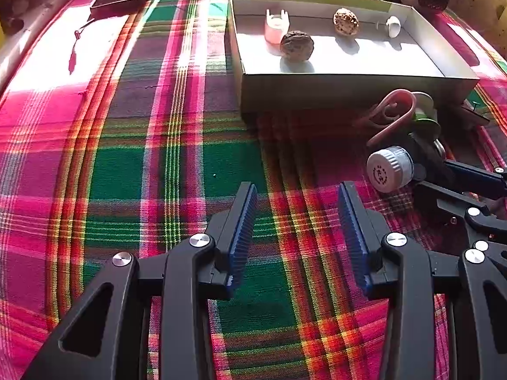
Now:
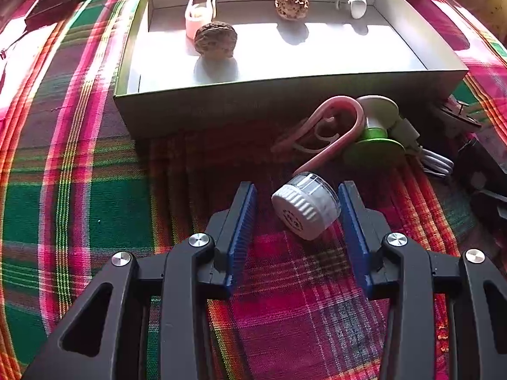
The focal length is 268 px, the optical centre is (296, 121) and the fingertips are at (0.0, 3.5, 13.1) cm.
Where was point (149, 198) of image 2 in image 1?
[261, 158]
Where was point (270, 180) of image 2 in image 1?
[353, 148]
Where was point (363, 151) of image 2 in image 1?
[416, 129]
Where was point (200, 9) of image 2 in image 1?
[277, 20]
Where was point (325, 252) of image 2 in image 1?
[395, 201]
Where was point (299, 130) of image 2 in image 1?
[372, 111]
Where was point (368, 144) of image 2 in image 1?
[420, 123]
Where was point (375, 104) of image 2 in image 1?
[420, 98]
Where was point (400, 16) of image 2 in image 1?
[425, 37]
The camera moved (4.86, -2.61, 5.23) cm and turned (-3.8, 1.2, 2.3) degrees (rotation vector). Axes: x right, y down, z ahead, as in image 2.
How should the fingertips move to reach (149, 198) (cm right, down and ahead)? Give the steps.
Match in image 1: (261, 158)
Lens distortion: too large to triangulate
Depth ~ 11.6 cm
Right of the camera ~ -7.4 cm
Down from the camera ~ 3.9 cm
Offset = (right, down, depth) - fingertips = (-7.4, 3.9, 11.6) - (0.0, 3.5, 13.1) = (-7.4, 0.4, -1.5) cm
If I closed now, would that point be between the fingertips? no
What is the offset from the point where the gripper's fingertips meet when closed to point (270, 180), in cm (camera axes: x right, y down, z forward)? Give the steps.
Match in image 1: (353, 148)
Lens distortion: small
Corrected for the turn = (353, 148) rotated by (3.8, -1.2, -2.3) degrees = (348, 128)
Shift in x = 348 - 270 = 78 px
Pixels from centre = 348 - 296 = 52 px
Depth = (focal length * move right - pixels from centre * move ahead) / shift = (268 * 4.86 - 52 * 5.23) / 78 = (1302.48 - 271.96) / 78 = 1030.52 / 78 = 13.2 cm
Right of the camera = (x - centre x) * depth / focal length = (270 - 296) * 13.2 / 268 = -1.3 cm
Down from the camera = (y - centre y) * depth / focal length = (180 - 121) * 13.2 / 268 = 2.9 cm
Offset = (right, down, depth) - fingertips = (-1.3, 2.9, 13.2) - (0.0, 3.5, 13.1) = (-1.3, -0.6, 0.1) cm
If I closed now, would that point be between the fingertips? yes
